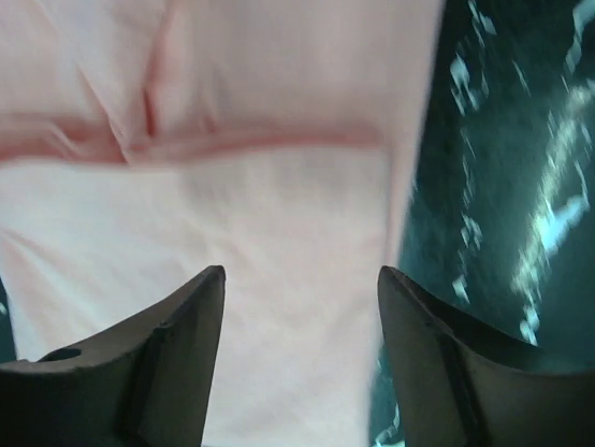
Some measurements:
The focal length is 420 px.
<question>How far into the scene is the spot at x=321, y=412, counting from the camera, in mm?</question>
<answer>231 millimeters</answer>
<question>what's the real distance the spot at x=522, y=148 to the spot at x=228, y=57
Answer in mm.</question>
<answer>129 millimeters</answer>
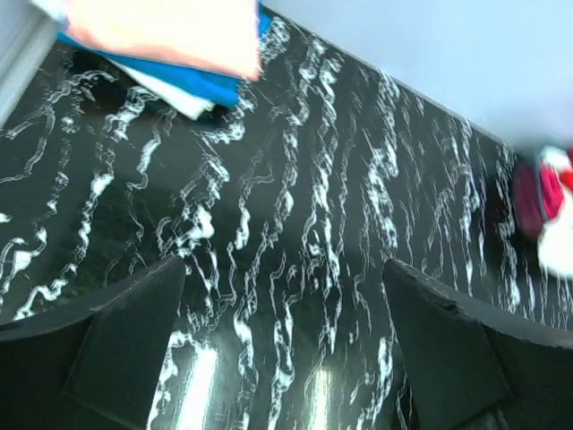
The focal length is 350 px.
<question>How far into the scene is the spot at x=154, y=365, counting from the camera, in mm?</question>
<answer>116 millimeters</answer>
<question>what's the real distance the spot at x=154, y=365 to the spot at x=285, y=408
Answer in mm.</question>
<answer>355 millimeters</answer>
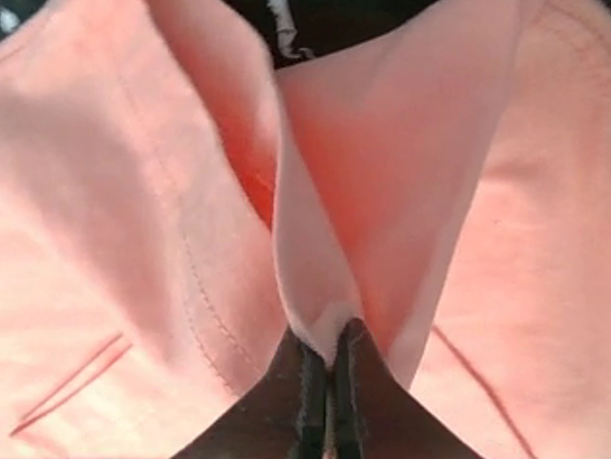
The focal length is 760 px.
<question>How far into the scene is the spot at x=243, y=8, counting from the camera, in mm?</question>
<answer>220 millimeters</answer>
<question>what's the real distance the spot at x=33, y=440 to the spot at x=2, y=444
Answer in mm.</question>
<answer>20 millimeters</answer>
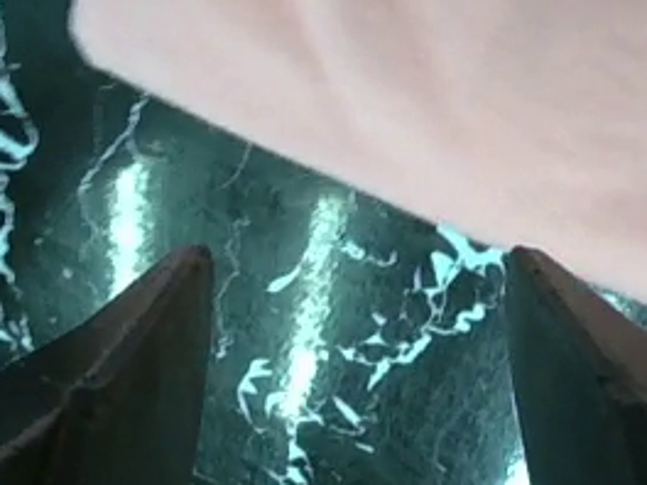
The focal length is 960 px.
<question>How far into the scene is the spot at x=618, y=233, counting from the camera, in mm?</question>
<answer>208 millimeters</answer>
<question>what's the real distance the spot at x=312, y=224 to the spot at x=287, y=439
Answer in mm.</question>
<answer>102 millimeters</answer>
